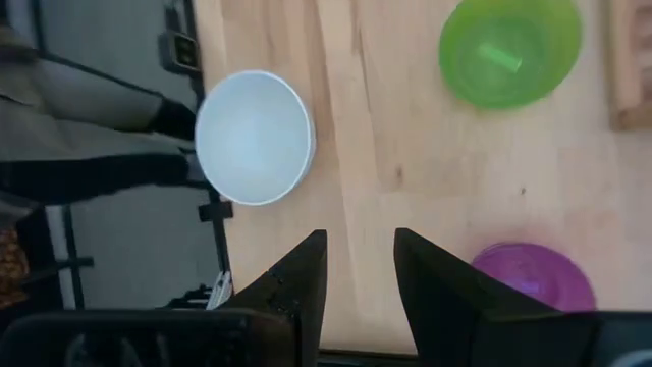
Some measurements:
Please estimate how far the spot at (229, 209) lies from the small round purple plastic bowl at (533, 275).

38.4 cm

Between the small round purple plastic bowl at (533, 275) and the spot at (210, 75), which is nearer the lens?

the small round purple plastic bowl at (533, 275)

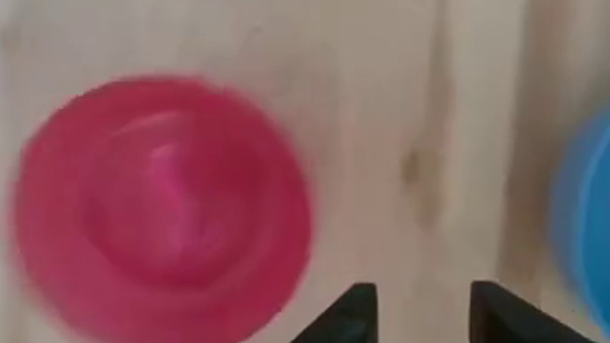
Please estimate how far the red bowl at (164, 216) lies from the spot at (380, 135).

11.3 cm

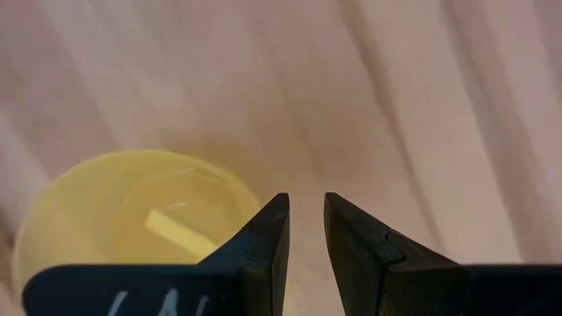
Please estimate how far the spot at (160, 256) lies from the yellow bowl at (104, 211).

4.0 cm

